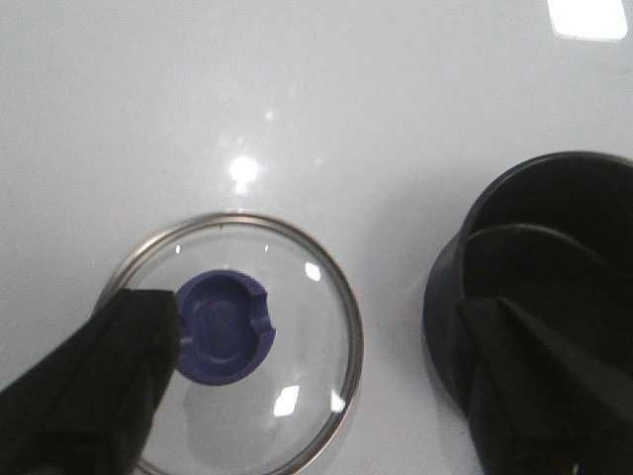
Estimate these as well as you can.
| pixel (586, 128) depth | 413 mm |
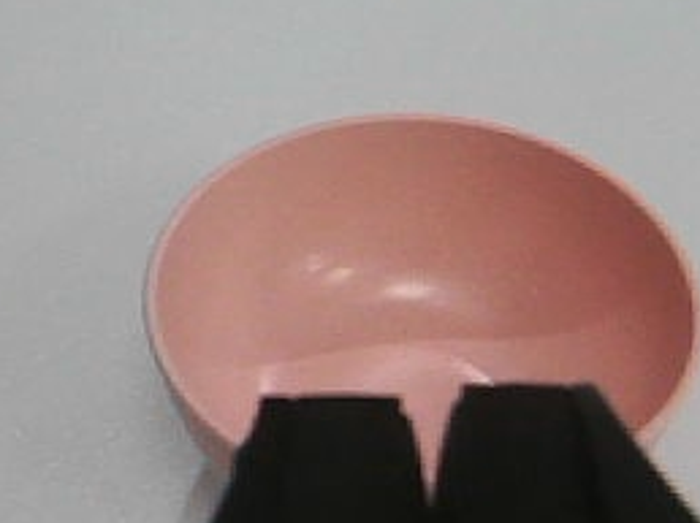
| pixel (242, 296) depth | 371 mm |
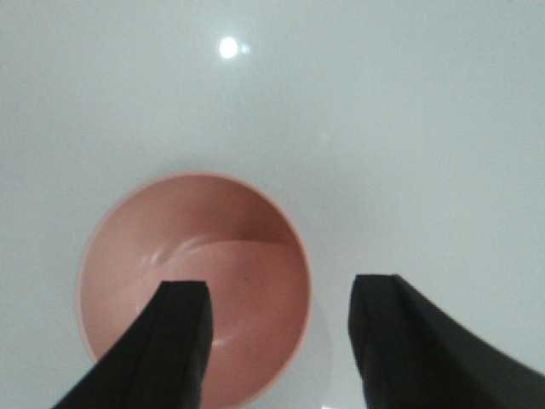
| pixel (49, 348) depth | 298 mm |
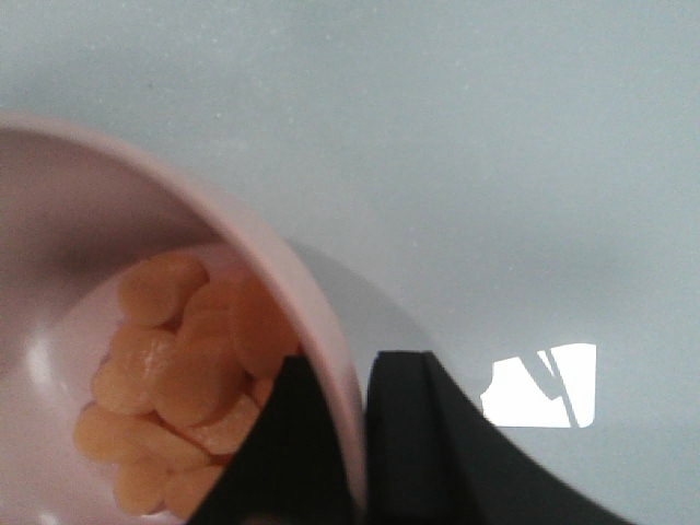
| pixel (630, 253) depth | 154 mm |
